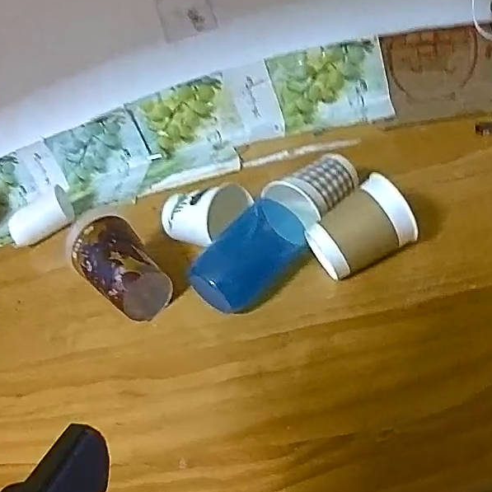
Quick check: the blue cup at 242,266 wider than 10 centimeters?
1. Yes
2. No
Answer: 2
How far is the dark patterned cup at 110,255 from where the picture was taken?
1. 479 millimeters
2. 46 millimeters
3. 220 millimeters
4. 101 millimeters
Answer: 1
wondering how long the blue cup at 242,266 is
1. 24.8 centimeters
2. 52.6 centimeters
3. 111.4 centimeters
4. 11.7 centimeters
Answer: 4
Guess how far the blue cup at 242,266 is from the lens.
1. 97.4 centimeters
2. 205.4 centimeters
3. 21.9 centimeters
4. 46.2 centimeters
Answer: 4
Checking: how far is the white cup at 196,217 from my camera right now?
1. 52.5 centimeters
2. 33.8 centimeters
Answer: 1
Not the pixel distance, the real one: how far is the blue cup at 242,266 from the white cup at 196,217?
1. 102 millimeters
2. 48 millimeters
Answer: 1
